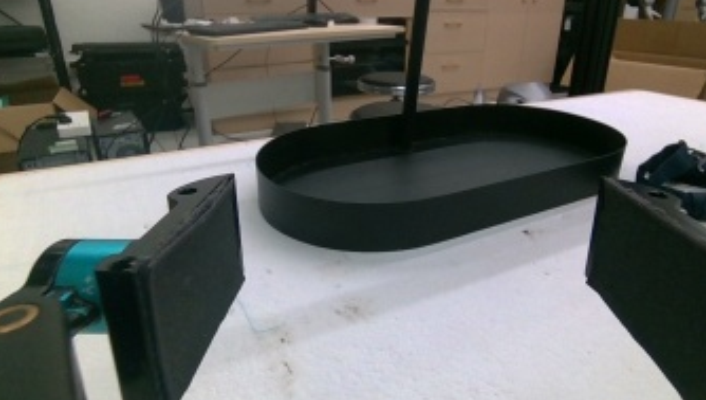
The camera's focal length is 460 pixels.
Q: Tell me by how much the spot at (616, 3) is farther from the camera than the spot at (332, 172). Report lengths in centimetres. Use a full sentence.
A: How much farther the spot at (616, 3) is than the spot at (332, 172) from the camera: 87.3 cm.
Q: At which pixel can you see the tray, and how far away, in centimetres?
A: (430, 214), 25.8 cm
